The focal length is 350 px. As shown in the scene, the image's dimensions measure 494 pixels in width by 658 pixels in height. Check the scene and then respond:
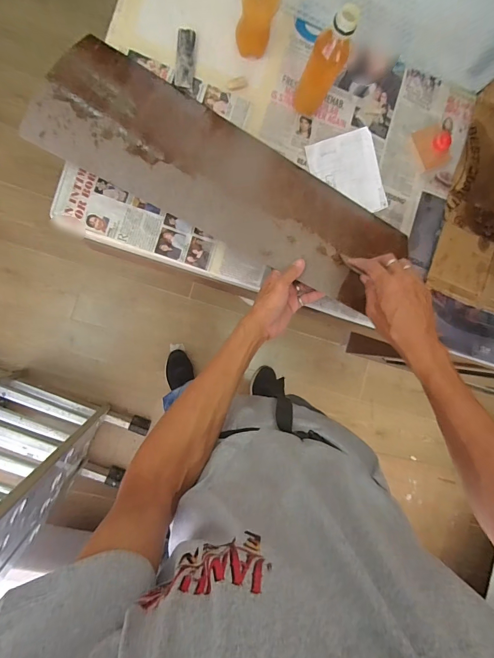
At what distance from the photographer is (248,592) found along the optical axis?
0.194 metres

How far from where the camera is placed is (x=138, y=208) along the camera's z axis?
0.561 meters

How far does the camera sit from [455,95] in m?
0.659

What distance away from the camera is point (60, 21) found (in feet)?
4.763

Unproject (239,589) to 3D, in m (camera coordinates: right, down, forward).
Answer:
(-0.004, 0.144, 0.194)

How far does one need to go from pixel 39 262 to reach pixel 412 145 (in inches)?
51.38

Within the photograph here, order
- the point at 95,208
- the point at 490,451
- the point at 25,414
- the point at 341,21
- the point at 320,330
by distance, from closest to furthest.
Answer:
the point at 490,451
the point at 341,21
the point at 95,208
the point at 25,414
the point at 320,330

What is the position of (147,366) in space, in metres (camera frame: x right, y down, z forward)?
(-0.383, 0.144, 1.350)

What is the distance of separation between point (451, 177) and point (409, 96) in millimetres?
167

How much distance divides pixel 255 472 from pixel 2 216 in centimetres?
144.6

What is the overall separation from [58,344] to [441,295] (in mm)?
1264

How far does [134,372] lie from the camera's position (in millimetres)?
1348

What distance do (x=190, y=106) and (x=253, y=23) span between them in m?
0.148

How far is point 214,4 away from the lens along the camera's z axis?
576 millimetres

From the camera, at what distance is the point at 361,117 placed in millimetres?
631

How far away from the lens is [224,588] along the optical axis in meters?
0.192

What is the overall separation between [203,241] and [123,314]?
86.5 cm

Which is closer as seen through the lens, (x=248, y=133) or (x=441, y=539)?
(x=248, y=133)

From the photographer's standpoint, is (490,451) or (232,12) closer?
(490,451)

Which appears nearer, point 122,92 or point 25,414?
point 122,92

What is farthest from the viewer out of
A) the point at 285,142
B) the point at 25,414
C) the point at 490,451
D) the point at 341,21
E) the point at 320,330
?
the point at 320,330

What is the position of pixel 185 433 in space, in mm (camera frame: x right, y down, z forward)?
(-71, 120, 403)

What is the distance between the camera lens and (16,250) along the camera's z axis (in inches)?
52.38
